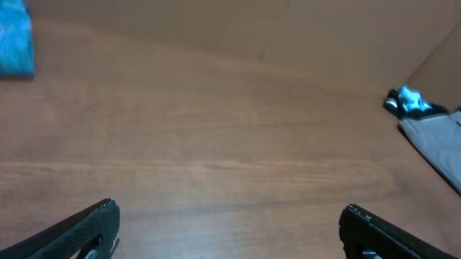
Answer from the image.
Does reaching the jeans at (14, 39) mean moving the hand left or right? The answer is left.
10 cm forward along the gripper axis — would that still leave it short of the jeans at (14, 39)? Yes.
